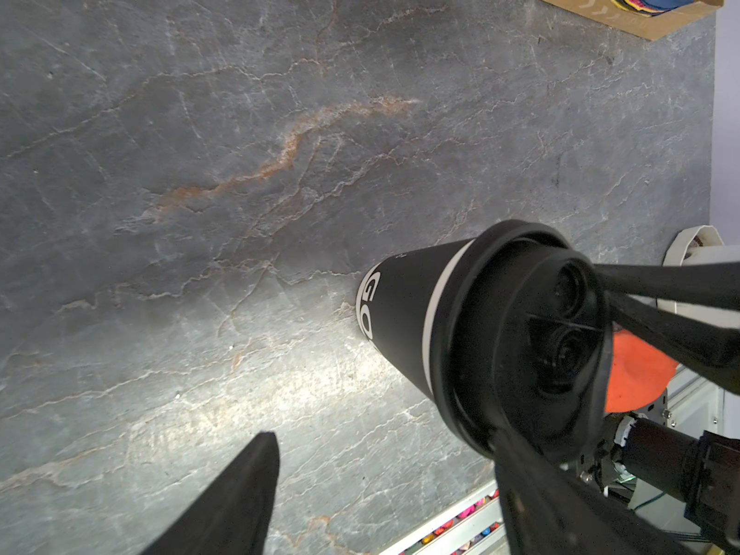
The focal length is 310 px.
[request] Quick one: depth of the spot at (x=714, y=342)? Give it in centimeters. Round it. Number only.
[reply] 12
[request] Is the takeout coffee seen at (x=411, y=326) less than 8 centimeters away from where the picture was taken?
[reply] no
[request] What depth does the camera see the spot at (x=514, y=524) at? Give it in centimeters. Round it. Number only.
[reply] 8
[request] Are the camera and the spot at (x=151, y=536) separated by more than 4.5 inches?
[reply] yes
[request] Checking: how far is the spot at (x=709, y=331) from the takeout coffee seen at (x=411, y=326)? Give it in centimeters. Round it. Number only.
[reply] 12
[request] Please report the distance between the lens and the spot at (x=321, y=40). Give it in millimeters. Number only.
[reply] 187
